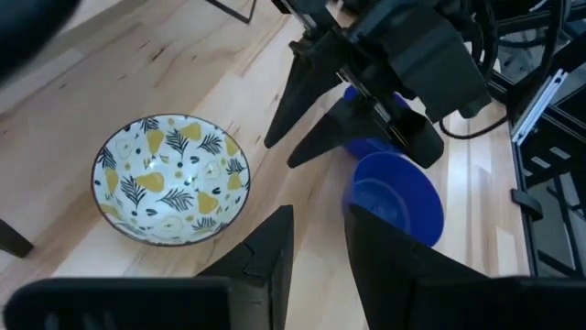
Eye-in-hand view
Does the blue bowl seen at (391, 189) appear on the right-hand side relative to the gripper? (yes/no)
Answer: yes
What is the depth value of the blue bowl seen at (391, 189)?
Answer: 39 cm
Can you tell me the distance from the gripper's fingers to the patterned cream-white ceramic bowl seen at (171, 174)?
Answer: 22 cm
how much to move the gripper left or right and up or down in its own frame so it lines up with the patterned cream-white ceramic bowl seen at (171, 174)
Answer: left by 13 cm, then down by 5 cm
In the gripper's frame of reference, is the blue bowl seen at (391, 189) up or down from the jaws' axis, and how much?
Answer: down by 10 cm
